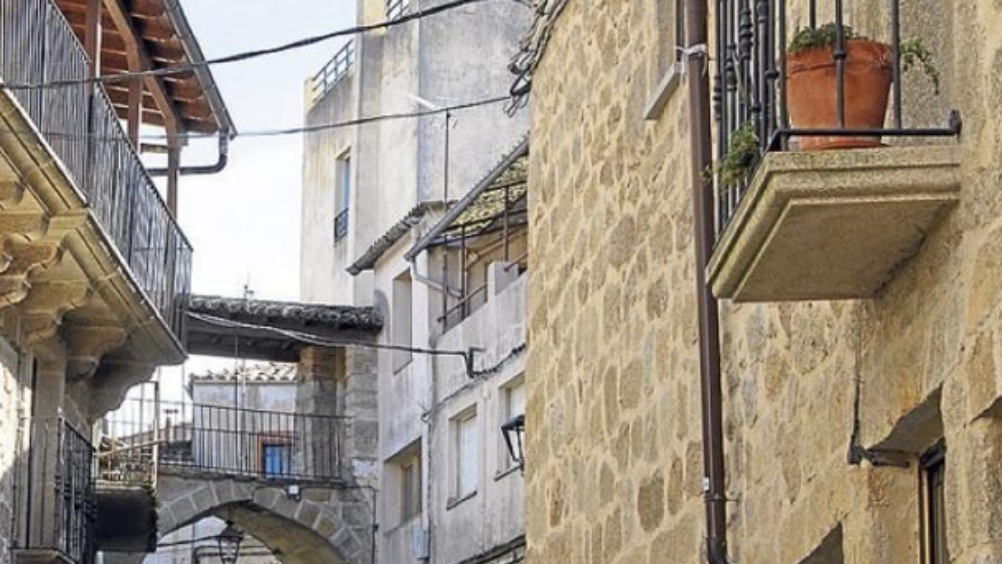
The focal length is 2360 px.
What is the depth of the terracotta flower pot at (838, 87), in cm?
621.1
